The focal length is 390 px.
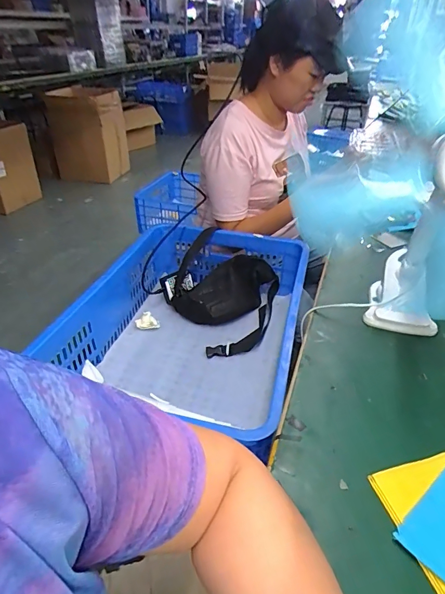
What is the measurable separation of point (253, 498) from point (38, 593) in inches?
7.07

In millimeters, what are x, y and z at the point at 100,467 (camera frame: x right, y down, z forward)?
(-68, 96, 217)

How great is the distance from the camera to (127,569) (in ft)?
1.676

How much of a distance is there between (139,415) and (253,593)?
14.8cm

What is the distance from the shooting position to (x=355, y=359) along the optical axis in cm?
57.4

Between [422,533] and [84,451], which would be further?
[422,533]

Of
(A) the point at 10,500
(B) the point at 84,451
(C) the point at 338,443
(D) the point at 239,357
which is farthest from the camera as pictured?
(D) the point at 239,357

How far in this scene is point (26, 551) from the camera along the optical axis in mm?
181

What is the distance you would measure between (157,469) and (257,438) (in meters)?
0.253

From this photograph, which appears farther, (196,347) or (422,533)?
(196,347)

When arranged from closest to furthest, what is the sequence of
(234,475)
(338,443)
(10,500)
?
1. (10,500)
2. (234,475)
3. (338,443)

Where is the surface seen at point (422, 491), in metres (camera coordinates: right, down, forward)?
(0.209, 0.203, 0.405)

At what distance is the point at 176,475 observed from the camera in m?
0.277

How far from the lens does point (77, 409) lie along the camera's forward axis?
0.218 m

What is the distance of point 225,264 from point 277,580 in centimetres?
77.4

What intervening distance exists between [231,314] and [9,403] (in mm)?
778

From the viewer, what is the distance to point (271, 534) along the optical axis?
0.989ft

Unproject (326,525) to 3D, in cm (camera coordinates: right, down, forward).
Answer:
(10.1, 22.2, 37.9)

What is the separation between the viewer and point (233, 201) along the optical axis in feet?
3.561

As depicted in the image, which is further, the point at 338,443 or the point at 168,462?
the point at 338,443

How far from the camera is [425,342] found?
0.609 meters

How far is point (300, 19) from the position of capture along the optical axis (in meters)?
0.978

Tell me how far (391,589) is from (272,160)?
3.148 feet
